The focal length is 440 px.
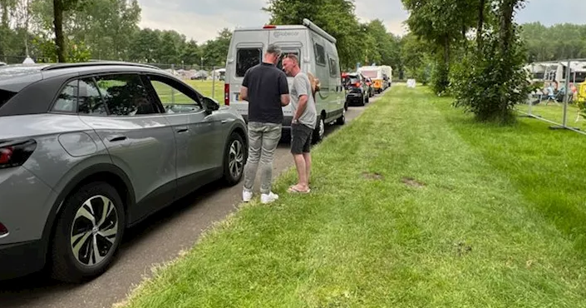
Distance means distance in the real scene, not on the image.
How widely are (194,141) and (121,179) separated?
1.32 metres

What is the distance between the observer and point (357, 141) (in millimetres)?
9426

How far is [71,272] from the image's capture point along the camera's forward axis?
3.10 metres

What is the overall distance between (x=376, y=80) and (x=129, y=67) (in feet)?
113

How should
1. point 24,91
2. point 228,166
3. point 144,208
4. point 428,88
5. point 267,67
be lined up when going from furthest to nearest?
point 428,88, point 228,166, point 267,67, point 144,208, point 24,91

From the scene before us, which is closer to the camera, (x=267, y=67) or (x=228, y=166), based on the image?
(x=267, y=67)

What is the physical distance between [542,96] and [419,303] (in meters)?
19.6

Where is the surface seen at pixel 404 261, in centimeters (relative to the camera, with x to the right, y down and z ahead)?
(85, 82, 348)

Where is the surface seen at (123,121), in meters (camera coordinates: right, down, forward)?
(-1.48, -0.29, 3.76)

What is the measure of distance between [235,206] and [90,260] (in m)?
1.98

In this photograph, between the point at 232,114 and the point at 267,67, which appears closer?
the point at 267,67

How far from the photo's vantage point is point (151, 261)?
12.0 feet

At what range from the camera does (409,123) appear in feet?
42.4

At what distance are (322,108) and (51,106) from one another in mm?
7120

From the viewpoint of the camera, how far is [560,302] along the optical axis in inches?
113

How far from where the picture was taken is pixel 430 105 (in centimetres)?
2045

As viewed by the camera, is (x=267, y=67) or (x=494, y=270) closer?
(x=494, y=270)

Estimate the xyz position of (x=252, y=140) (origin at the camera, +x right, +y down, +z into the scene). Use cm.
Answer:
(-48, -17, 511)

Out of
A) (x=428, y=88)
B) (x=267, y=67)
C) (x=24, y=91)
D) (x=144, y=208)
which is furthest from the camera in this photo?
(x=428, y=88)

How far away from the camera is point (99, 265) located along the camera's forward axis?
3.37 m

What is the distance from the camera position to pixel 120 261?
3668 mm

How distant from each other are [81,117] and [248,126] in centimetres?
208

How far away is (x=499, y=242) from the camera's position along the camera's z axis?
3882 mm
